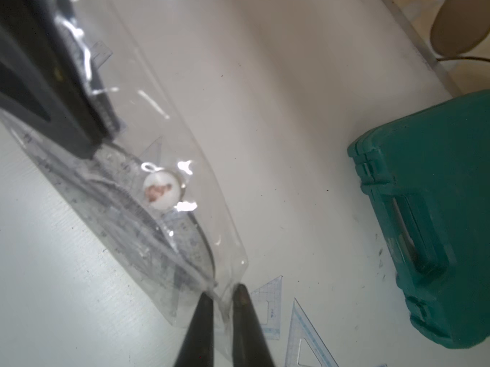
Prompt: Guess how far the green case at pixel [467, 217] is from the lens. Use a full sentence.
Response: The range from the camera to the green case at pixel [467, 217] is 27.5 cm.

Prompt: What lateral correction lines the TCP up with the green case at pixel [467, 217]? Use a full sentence.
Response: Relative to the jaws, the side-to-side position of the green case at pixel [467, 217] is 28.1 cm to the right.

